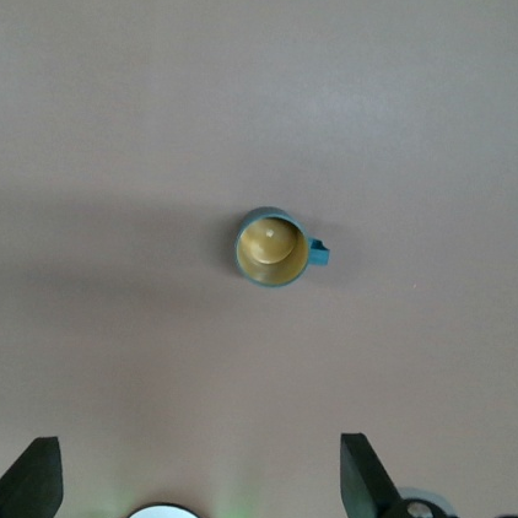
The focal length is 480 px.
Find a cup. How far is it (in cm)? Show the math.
Pixel: (274, 249)
Opposite edges: (251, 280), (299, 224)
Apparent size = sqrt((299 - 251)^2 + (280 - 224)^2) = 74 px
Real size: about 9.1 cm
Depth = focal length * real size / apparent size = 480 * 9.1 / 74 = 59.0 cm
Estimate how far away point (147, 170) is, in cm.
59.1
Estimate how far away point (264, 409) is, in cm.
67.2
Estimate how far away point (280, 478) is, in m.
0.70
